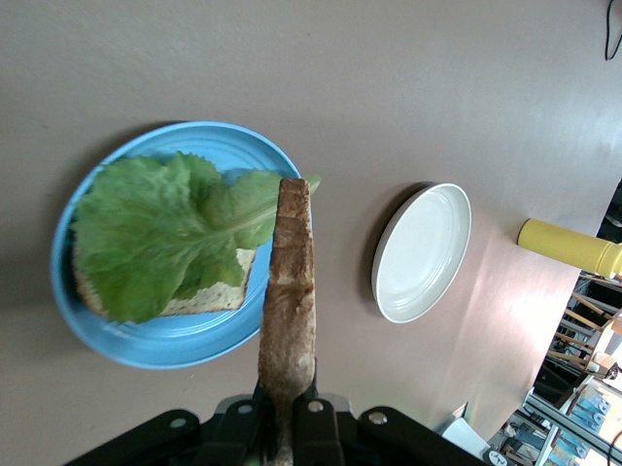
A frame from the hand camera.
**Question:** The ruffled green lettuce leaf at [160, 228] less wide than 20 cm? Return a boolean.
**Answer:** True

**Question:** Hey, which is nearer the camera, the slice at [289, 291] or the ruffled green lettuce leaf at [160, 228]? Tell me briefly.
**Answer:** the slice

**Question:** I'd like to know the distance between the slice at [289, 291] and the ruffled green lettuce leaf at [160, 228]. Tell me briefly.
**Answer:** Best guess: 15.3 cm.

